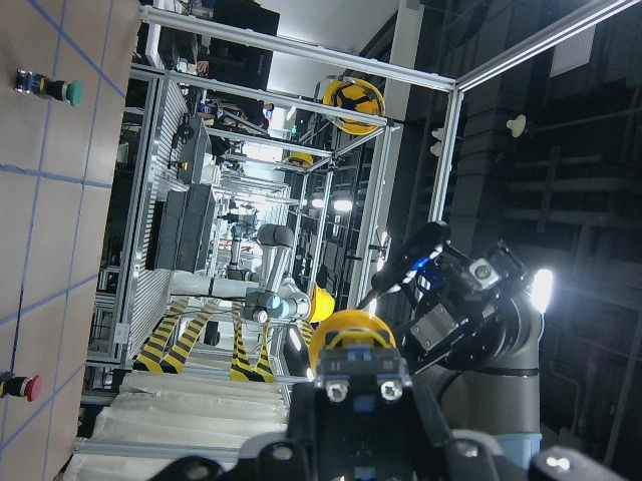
Input: Depth reading at the point at (x=131, y=299)?
(A) 2.96 m (B) 1.86 m (C) 7.49 m (D) 4.71 m
Output: B
Input: Can you estimate how far the point at (x=155, y=358) is from the point at (x=134, y=321)?
(A) 1.92 m (B) 0.40 m (C) 0.88 m (D) 0.18 m
Output: D
Input: The point at (x=134, y=321) or the point at (x=80, y=231), which one's closer?
(A) the point at (x=80, y=231) (B) the point at (x=134, y=321)
Output: A
Input: is the point at (x=408, y=264) further away than 0.66 m from cam
(A) Yes (B) No
Output: B
Input: Of the two, the point at (x=155, y=358) and the point at (x=437, y=211), which is closest to the camera?
(A) the point at (x=437, y=211) (B) the point at (x=155, y=358)
Output: A
